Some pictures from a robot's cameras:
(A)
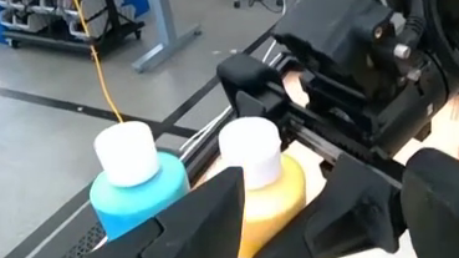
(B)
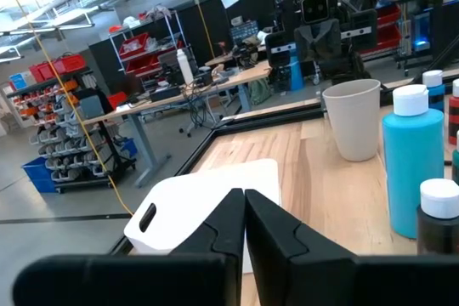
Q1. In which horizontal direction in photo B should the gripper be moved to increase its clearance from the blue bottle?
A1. left

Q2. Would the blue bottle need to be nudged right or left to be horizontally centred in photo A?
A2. right

